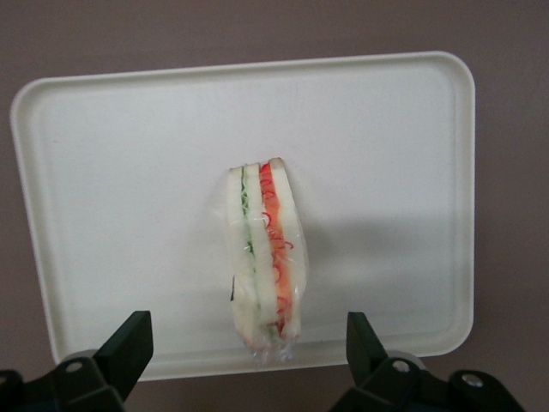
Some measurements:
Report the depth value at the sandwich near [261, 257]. 22.0 cm.
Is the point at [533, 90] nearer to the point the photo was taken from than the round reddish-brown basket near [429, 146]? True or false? I don't see any round reddish-brown basket in this image.
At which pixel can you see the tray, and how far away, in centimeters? [103, 171], 28.1 cm
